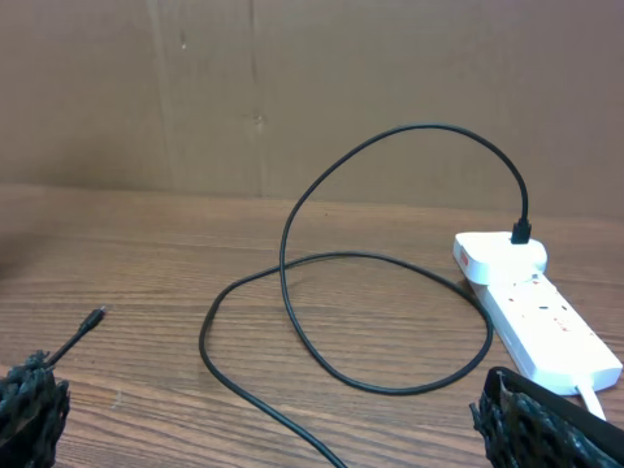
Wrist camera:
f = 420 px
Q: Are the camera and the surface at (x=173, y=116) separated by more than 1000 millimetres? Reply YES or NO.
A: NO
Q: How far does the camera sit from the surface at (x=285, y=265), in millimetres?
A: roughly 467 millimetres
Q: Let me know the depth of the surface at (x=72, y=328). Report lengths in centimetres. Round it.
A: roughly 37 centimetres
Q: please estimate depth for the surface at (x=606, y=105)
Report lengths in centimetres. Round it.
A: roughly 53 centimetres
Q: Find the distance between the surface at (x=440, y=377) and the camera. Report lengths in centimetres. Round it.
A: roughly 33 centimetres
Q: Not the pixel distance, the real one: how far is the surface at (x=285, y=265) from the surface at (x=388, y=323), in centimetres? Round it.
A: roughly 13 centimetres
